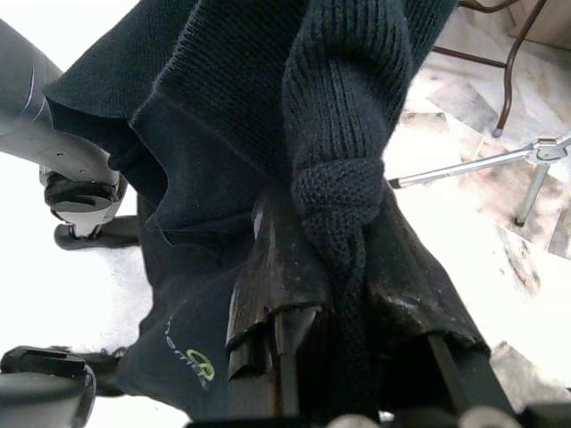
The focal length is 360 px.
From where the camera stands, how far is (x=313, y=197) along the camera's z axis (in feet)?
0.19

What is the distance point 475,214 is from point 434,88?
43.2 cm

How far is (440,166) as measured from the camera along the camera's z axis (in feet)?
3.42

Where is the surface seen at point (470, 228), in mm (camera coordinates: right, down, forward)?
(502, 57, 985)

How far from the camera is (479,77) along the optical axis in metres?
1.25

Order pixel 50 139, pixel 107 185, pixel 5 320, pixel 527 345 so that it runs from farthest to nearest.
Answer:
pixel 527 345
pixel 5 320
pixel 107 185
pixel 50 139

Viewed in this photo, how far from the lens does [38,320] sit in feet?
2.26

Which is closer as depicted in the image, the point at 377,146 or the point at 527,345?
the point at 377,146

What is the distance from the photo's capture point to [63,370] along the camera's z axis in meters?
0.39

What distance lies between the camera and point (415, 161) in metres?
1.03

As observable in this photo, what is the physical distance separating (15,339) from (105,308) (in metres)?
0.15

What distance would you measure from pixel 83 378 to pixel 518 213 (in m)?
1.09

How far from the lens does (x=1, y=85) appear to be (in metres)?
0.25

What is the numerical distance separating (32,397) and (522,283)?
107.1 centimetres

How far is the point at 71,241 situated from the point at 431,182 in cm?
89.9

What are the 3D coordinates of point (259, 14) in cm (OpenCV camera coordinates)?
(-0.5, -3.6, 6.7)

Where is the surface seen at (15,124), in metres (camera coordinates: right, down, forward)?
(-0.212, -0.065, 0.282)

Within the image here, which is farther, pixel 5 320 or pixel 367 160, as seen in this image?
pixel 5 320

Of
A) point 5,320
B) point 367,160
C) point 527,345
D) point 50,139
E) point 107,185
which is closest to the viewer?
point 367,160

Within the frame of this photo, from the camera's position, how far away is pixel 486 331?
0.88 metres

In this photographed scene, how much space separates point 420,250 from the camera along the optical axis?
0.06m

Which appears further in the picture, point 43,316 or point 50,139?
point 43,316

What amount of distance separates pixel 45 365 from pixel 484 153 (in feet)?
3.85
